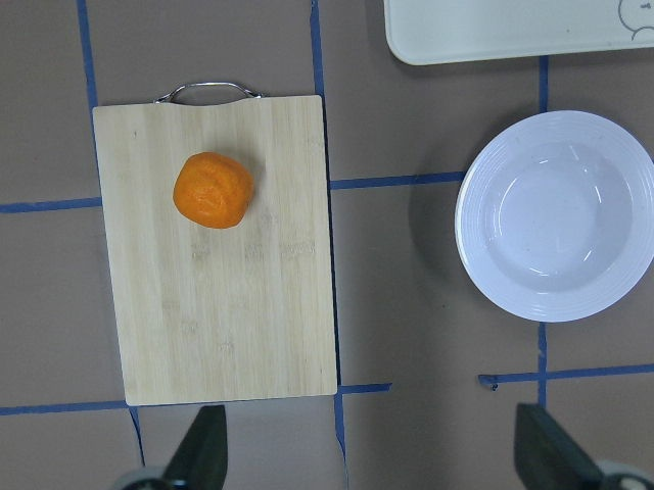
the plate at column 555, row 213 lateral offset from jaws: right: 234 mm
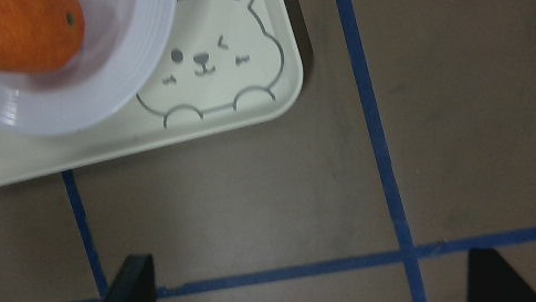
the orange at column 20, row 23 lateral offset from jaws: left: 164 mm
